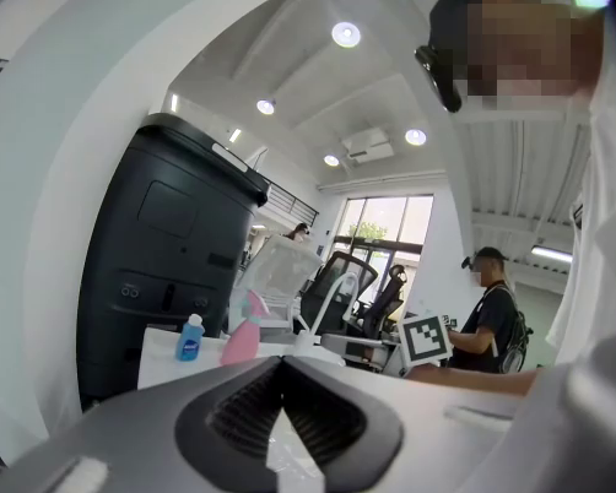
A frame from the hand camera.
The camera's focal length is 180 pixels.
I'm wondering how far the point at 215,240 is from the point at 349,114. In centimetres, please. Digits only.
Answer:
529.5
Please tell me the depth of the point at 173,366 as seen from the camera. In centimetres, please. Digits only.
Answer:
26.6
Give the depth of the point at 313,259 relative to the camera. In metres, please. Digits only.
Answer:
1.026
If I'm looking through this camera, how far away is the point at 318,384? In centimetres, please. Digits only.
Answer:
7.1
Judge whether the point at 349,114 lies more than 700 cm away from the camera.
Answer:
No
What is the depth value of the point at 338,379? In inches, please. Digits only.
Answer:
2.9
